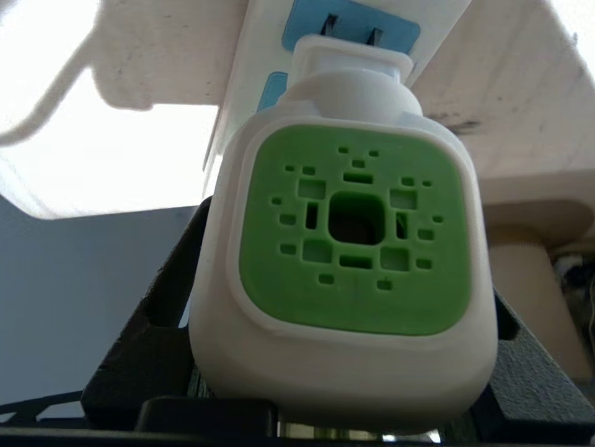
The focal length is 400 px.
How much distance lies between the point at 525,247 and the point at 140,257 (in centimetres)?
106.3

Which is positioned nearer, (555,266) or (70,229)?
(70,229)

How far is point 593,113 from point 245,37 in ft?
0.50

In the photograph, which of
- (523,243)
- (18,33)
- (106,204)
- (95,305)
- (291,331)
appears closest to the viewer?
(291,331)

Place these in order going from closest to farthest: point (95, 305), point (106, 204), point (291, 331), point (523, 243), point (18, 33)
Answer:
point (291, 331) < point (18, 33) < point (106, 204) < point (95, 305) < point (523, 243)

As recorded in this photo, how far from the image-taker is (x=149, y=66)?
0.501ft

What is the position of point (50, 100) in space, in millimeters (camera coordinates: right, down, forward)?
(-104, -52, 163)

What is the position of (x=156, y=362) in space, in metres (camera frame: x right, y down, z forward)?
(-0.026, 0.026, 0.072)

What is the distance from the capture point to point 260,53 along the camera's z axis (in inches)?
5.36

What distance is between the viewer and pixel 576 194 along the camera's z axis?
3.450ft

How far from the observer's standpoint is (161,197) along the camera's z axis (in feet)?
0.72

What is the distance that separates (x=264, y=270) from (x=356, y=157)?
0.03 meters

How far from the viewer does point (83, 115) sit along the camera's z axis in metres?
0.17

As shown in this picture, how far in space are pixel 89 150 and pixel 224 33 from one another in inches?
3.60

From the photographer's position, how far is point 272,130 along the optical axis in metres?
0.08

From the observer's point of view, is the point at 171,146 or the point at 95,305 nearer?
the point at 171,146

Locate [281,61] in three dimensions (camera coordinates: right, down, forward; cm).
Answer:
(-0.6, -5.5, 13.6)

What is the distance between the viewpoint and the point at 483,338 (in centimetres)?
6.6

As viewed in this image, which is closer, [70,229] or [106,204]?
[106,204]

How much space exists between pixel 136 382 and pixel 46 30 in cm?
13.5

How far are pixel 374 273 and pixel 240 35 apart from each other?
111 mm

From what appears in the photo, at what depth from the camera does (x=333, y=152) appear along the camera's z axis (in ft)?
0.25

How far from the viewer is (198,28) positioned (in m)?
0.14
